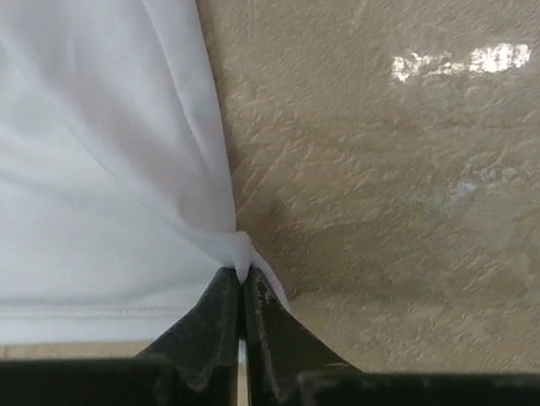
> Checking: how far is the spot at pixel 510,257 from my camera right now? No need to be exact. Don't use digits.
One hundred thirty-nine millimetres
> Find the depth of the spot at pixel 388,9. No need to be exact. Don't use digits.
One hundred eleven millimetres
> Which is closer to where the photo was taken from, the spot at pixel 340,278 or the spot at pixel 412,95?
The spot at pixel 412,95
> what depth is the spot at pixel 458,245 at
No need to be exact. Don't use digits.
One hundred thirty-nine millimetres
> So how far away from us is the spot at pixel 344,186 in this picture? No need to be exact. Don't use digits.
One hundred thirty-three millimetres
